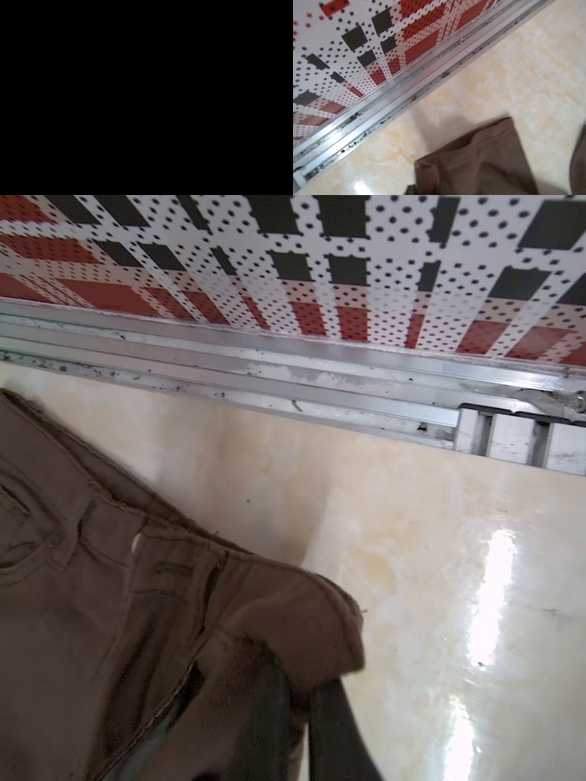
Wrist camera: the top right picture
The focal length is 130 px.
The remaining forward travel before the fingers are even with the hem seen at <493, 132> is 9 cm.
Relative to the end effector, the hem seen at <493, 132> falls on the right.
